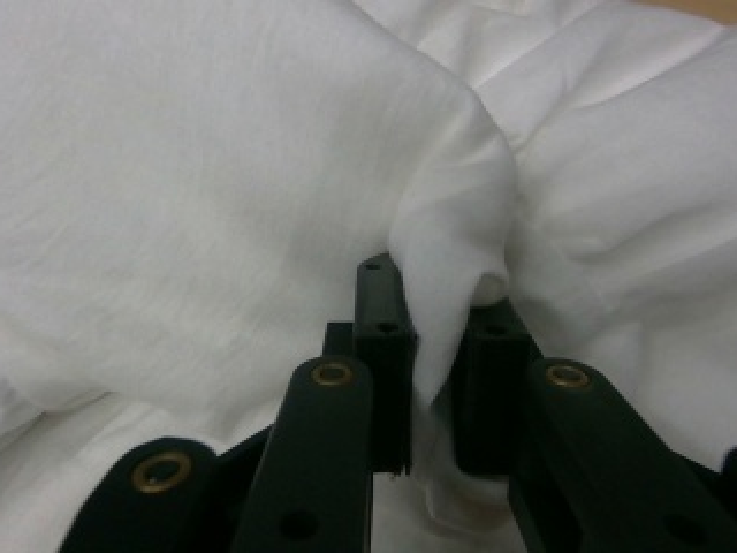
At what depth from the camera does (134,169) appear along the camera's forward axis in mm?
148

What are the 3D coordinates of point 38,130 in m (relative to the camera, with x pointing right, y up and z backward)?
(-0.107, 0.048, -0.162)

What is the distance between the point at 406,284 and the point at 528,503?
0.128ft

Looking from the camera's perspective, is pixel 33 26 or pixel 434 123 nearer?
pixel 434 123

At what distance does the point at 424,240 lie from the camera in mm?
90

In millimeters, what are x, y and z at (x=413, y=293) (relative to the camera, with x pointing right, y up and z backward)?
(8, -3, -85)

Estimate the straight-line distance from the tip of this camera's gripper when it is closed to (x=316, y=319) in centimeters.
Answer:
2.3

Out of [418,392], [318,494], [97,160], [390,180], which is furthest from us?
[97,160]

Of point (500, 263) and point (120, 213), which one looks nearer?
point (500, 263)

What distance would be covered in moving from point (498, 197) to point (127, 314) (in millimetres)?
102

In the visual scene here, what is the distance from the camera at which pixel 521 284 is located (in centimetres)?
11.8

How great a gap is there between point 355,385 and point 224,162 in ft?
0.273

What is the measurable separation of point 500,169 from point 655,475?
2.45 inches

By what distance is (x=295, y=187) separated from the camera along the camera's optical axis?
0.388 feet

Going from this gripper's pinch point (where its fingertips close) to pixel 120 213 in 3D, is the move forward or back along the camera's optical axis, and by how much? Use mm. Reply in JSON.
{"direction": "forward", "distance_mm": 34}

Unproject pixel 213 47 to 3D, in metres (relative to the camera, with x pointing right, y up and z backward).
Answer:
(-0.041, 0.061, -0.133)

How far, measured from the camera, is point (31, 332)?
0.144 m

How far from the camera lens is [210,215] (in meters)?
0.131

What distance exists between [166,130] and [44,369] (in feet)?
0.252

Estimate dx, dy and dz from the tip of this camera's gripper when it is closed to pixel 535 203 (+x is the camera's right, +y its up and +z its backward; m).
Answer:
(0.035, 0.025, -0.018)

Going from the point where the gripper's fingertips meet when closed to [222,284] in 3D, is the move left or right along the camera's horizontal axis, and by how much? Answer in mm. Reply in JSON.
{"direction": "left", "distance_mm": 46}

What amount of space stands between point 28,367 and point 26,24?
0.377 feet

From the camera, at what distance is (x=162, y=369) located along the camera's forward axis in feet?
0.428

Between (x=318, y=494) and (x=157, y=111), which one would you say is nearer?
(x=318, y=494)

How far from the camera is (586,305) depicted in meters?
0.114

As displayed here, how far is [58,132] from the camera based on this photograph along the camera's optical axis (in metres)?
0.160

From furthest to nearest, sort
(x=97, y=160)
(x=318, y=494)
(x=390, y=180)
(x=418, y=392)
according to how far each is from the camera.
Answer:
(x=97, y=160) > (x=390, y=180) > (x=418, y=392) > (x=318, y=494)
